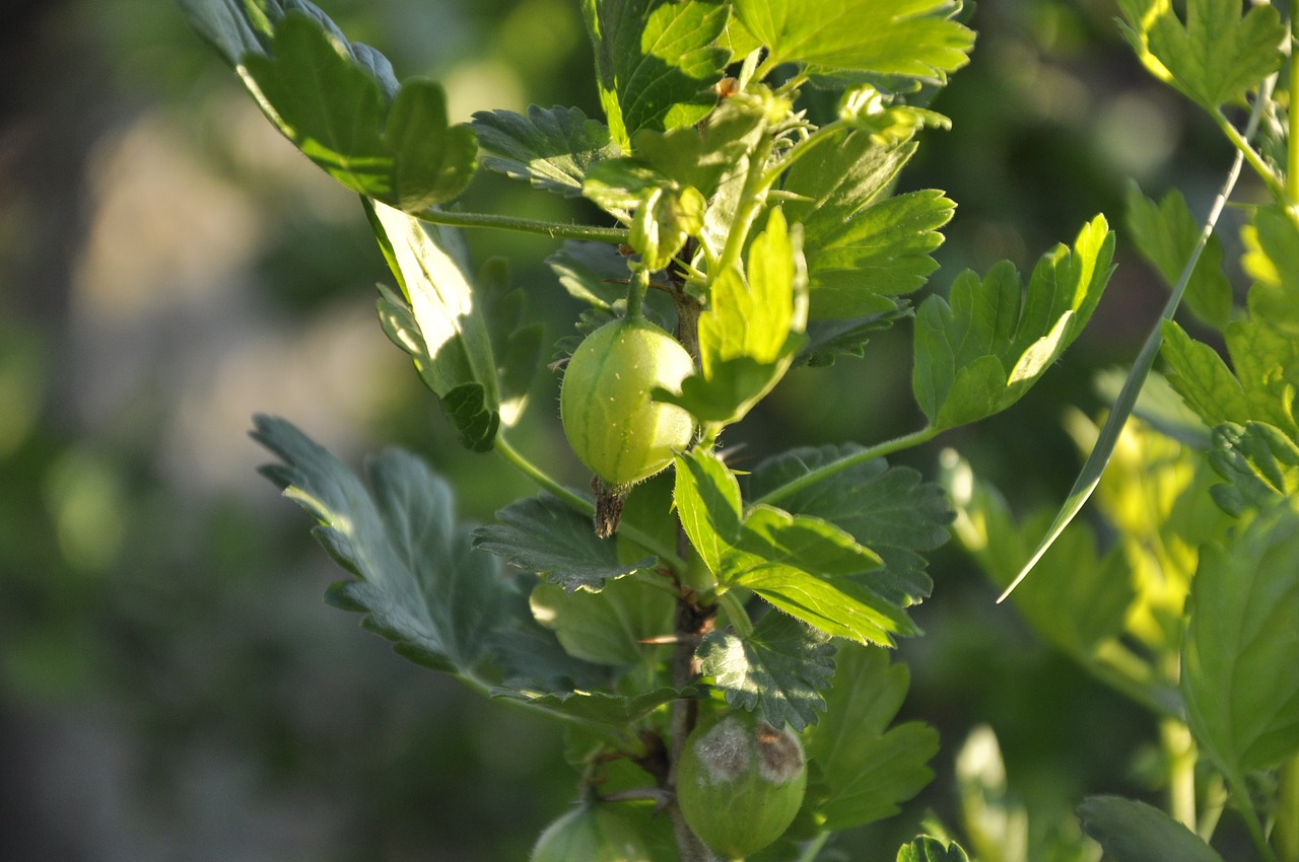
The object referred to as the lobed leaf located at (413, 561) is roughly 4.8 cm long.
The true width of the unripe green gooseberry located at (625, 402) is 1.2 cm.
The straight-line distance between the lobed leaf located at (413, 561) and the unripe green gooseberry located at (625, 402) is 5.2 cm.
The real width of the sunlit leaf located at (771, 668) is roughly 1.3 cm.
